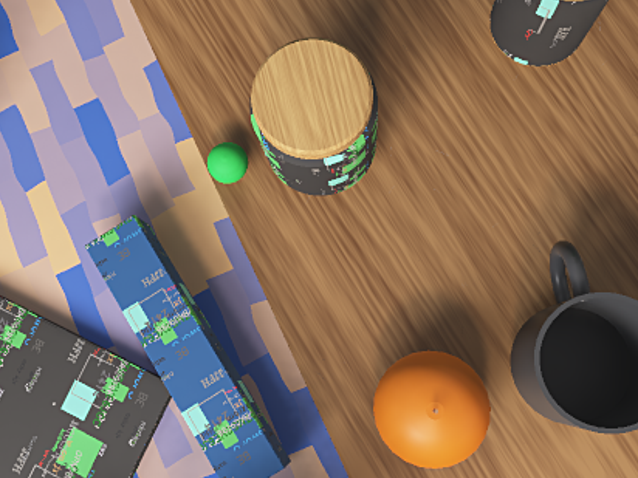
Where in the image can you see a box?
(188,356)

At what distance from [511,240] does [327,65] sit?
18.8 cm

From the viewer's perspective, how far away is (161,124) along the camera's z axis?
64.9 cm

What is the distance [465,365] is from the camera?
567 millimetres

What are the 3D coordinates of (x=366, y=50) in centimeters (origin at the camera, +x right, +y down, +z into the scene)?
(3.4, -13.6, 64.9)

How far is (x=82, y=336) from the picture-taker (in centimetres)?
62.9

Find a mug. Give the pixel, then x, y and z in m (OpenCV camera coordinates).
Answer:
(593, 355), at (0.180, 0.076, 0.606)

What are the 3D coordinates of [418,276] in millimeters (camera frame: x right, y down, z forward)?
(68, 25, 623)

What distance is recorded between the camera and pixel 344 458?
608 mm

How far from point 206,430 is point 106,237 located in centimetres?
14.3

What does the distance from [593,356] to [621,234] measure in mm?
85

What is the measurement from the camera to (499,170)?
0.63 metres

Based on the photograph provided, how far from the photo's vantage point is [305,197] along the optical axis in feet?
2.09

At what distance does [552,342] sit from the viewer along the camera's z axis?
608 millimetres

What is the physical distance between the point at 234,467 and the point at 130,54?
30.8cm

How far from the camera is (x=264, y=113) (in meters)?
0.53

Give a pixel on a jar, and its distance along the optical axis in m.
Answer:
(316, 115), 0.525 m
